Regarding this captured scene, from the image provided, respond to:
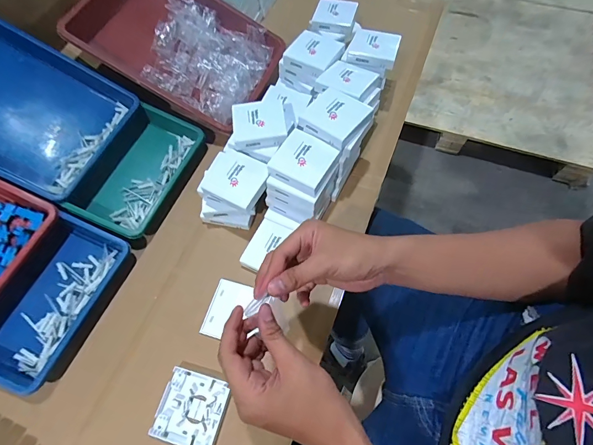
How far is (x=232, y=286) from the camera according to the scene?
0.534 m

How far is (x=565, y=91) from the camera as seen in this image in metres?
1.557

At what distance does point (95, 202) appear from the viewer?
58.4 centimetres

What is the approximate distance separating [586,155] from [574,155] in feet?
0.129

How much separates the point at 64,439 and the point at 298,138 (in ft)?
1.750

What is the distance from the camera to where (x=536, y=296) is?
39.4 centimetres

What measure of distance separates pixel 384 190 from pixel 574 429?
124.0 centimetres

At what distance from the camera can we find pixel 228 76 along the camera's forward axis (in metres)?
0.678

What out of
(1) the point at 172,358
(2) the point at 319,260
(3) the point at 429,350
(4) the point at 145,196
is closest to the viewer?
(2) the point at 319,260

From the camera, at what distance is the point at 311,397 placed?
0.992ft

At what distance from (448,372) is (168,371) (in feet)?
1.282

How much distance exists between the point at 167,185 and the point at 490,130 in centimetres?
138.0

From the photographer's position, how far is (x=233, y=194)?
52.2 cm

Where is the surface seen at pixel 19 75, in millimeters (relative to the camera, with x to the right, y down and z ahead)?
(-478, -253, 592)

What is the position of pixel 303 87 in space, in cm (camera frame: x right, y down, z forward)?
(1.4, -25.4, 64.7)

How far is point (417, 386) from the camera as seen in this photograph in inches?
16.73

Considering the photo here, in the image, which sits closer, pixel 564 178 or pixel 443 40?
pixel 564 178

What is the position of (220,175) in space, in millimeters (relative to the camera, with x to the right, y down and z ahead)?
(-118, -74, 536)

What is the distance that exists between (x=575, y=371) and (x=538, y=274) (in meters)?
0.153

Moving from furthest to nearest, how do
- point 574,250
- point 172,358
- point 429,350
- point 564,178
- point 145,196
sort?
point 564,178 → point 145,196 → point 172,358 → point 429,350 → point 574,250

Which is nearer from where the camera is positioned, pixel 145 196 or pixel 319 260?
pixel 319 260

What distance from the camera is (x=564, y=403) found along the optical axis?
25.0 cm

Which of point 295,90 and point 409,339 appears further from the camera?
point 295,90
